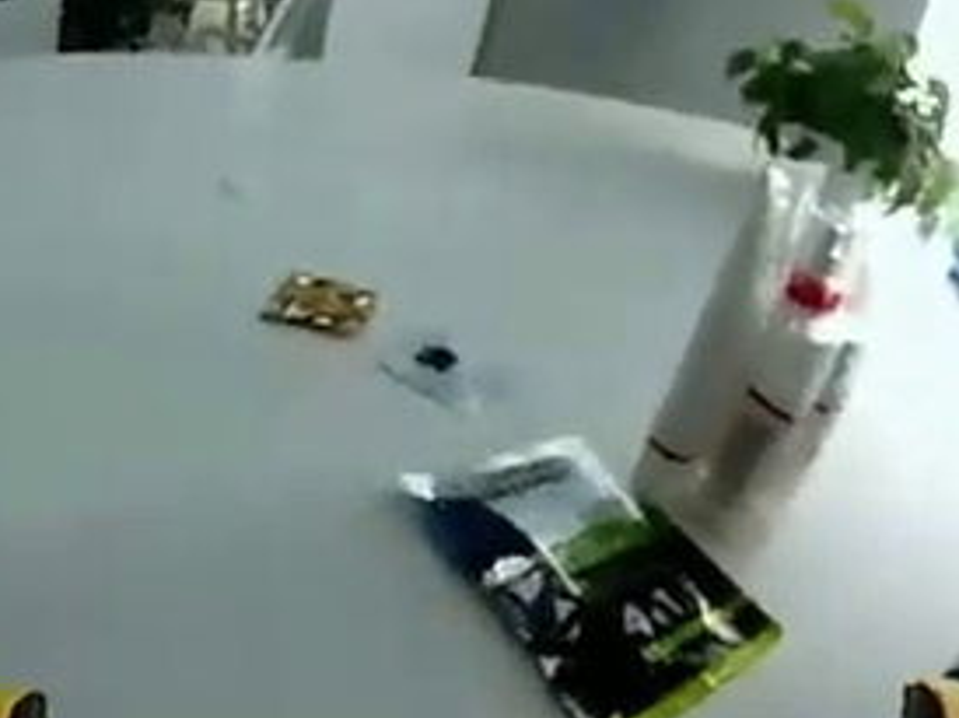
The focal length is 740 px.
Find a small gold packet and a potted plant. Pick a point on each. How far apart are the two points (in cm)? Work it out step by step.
Small gold packet: at (323, 306), depth ≈ 46.9 cm
Potted plant: at (852, 99), depth ≈ 93.9 cm
Gap in the image plane ≈ 73.5 cm
Depth gap = 93.9 - 46.9 = 47.0 cm
Straight-line distance = √(gap in the image plane² + depth gap²) = √(73.5² + 47.0²) = 87.2 cm
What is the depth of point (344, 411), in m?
0.39
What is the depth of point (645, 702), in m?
0.27
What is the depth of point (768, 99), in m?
1.06
